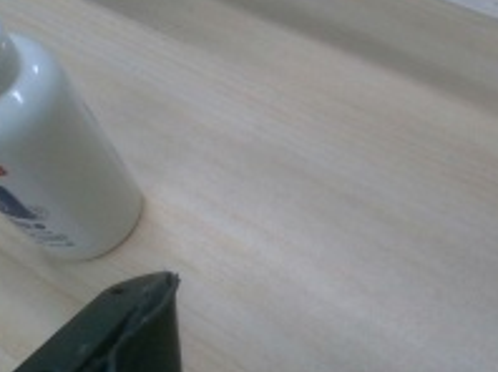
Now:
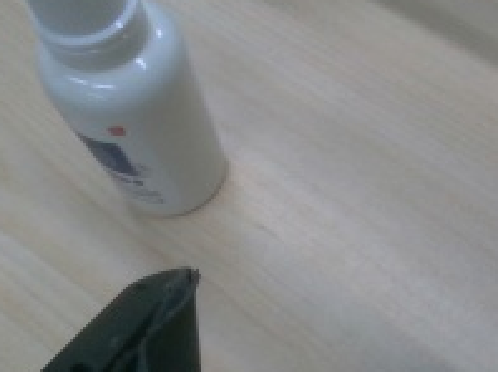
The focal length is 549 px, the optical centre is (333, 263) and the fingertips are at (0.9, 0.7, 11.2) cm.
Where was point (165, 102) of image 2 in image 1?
[48, 136]
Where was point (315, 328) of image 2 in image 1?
[241, 361]
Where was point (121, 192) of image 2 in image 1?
[30, 240]
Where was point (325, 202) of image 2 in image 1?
[246, 230]
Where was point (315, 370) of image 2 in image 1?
out of view
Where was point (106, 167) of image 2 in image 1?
[5, 213]
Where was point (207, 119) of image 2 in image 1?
[109, 154]
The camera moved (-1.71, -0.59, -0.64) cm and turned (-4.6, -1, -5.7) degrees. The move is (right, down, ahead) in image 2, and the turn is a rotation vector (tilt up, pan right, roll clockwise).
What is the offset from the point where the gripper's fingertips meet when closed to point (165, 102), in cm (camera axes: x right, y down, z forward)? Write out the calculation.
In image 1: (48, 136)
Lens distortion: small
With the camera's turn undone = (48, 136) rotated by (4.6, 1, 5.7) degrees = (70, 62)
Parallax in x = 70 - 165 = -95 px
Pixels from centre = 70 - 333 = -263 px
Depth = (focal length * move right - pixels from centre * move ahead) / parallax = (549 * (-1.71) - (-263) * (-0.64)) / (-95) = (-938.79 - 168.32) / (-95) = -1107.11 / (-95) = 11.7 cm
Right of the camera = (x - centre x) * depth / focal length = (165 - 333) * 11.7 / 549 = -3.6 cm
Down from the camera = (y - centre y) * depth / focal length = (102 - 263) * 11.7 / 549 = -3.4 cm
From the fingertips = (right, down, depth) - fingertips = (-3.6, -3.4, 11.7) - (0.9, 0.7, 11.2) = (-4.5, -4.1, 0.5) cm
Between the fingers? no
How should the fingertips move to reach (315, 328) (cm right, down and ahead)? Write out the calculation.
In image 1: (241, 361)
Lens distortion: small
With the camera's turn undone = (241, 361) rotated by (4.6, 1, 5.7) degrees = (245, 307)
Parallax in x = 245 - 315 = -70 px
Pixels from centre = 245 - 333 = -88 px
Depth = (focal length * move right - pixels from centre * move ahead) / parallax = (549 * (-1.71) - (-88) * (-0.64)) / (-70) = (-938.79 - 56.32) / (-70) = -995.11 / (-70) = 14.2 cm
Right of the camera = (x - centre x) * depth / focal length = (315 - 333) * 14.2 / 549 = -0.5 cm
Down from the camera = (y - centre y) * depth / focal length = (328 - 263) * 14.2 / 549 = 1.7 cm
From the fingertips = (right, down, depth) - fingertips = (-0.5, 1.7, 14.2) - (0.9, 0.7, 11.2) = (-1.4, 1.0, 3.0) cm
Between the fingers? no
